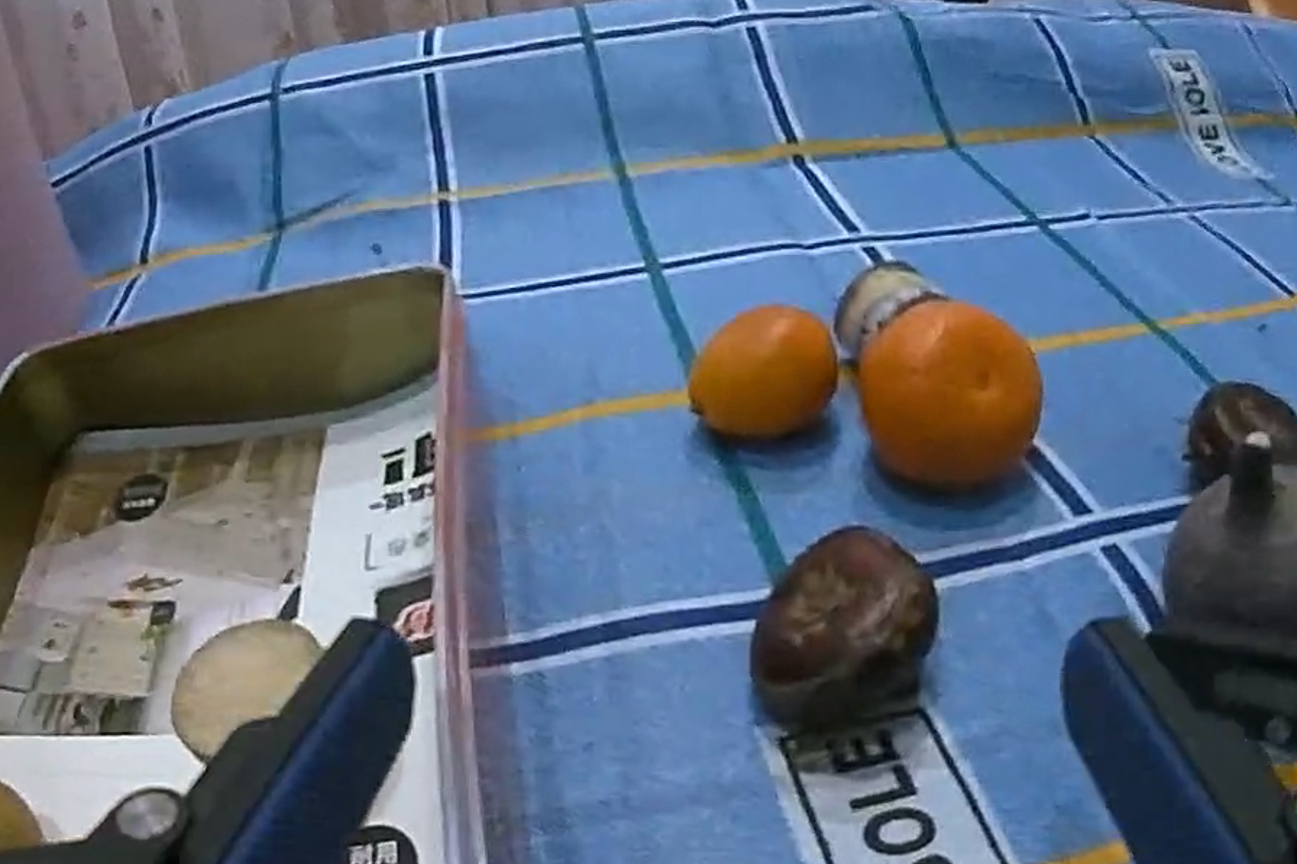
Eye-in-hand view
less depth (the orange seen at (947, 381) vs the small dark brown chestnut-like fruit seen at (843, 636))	the small dark brown chestnut-like fruit
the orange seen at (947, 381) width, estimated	1.8 in
